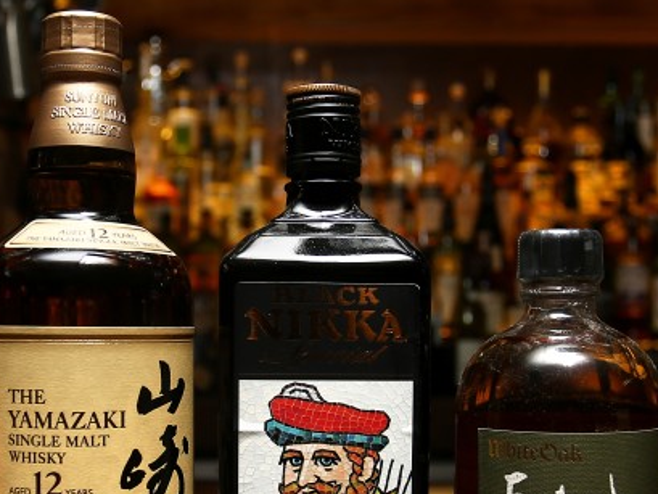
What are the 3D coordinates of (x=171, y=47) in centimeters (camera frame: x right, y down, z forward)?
(-35, -44, 220)

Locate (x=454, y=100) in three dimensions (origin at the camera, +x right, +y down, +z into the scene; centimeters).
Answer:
(28, -32, 217)

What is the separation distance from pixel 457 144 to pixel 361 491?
1627 millimetres

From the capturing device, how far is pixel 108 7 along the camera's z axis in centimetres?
189

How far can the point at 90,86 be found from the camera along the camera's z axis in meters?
0.54

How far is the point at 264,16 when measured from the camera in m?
1.97

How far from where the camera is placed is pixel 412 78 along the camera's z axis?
2241mm

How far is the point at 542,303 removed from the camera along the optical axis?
23.5 inches

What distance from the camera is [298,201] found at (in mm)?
602

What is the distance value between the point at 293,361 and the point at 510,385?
0.13 meters

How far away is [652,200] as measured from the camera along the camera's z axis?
83.8 inches

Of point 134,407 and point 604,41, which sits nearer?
point 134,407

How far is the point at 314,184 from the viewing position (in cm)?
59

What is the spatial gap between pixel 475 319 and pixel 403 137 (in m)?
0.43

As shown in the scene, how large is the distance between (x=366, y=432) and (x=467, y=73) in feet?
5.83

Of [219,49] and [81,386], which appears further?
[219,49]

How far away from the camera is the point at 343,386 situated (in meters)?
0.57

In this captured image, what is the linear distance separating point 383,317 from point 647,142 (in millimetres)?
1756

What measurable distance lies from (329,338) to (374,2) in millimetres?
1391

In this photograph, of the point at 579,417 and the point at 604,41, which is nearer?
the point at 579,417

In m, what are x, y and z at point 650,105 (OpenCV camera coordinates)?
(0.72, -0.31, 2.21)
